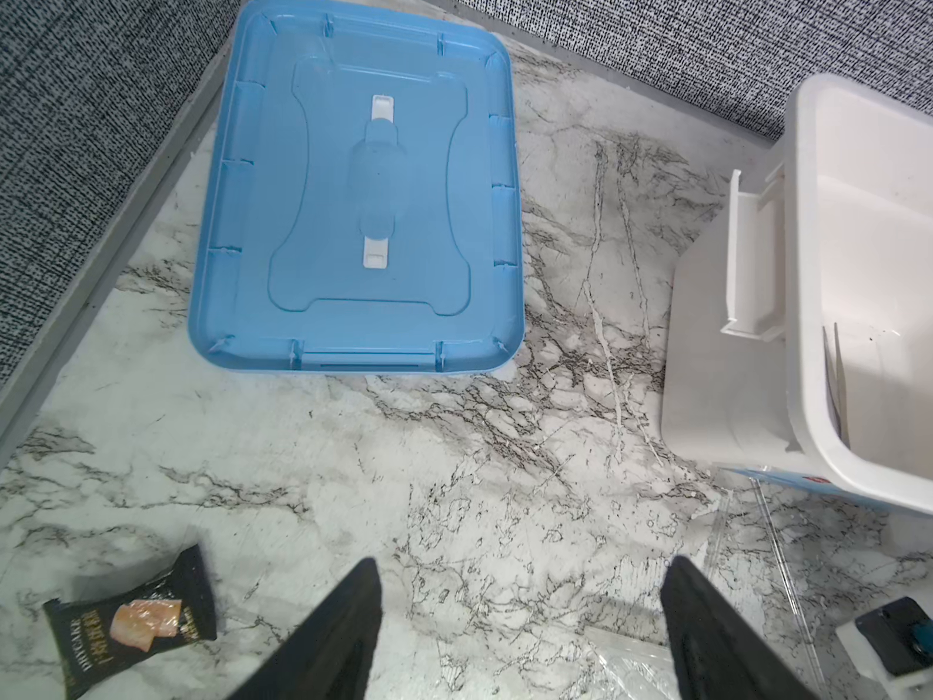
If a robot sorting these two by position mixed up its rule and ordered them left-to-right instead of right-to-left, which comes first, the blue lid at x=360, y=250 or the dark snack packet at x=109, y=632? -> the dark snack packet
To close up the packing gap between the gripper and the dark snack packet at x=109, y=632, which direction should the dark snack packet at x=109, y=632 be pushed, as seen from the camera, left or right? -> right
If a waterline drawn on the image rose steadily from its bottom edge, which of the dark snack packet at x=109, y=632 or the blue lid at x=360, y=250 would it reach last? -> the blue lid
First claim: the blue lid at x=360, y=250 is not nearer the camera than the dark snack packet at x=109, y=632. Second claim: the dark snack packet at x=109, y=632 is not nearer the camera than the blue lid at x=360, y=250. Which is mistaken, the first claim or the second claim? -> the second claim
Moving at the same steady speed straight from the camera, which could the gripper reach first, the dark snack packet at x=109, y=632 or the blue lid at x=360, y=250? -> the dark snack packet
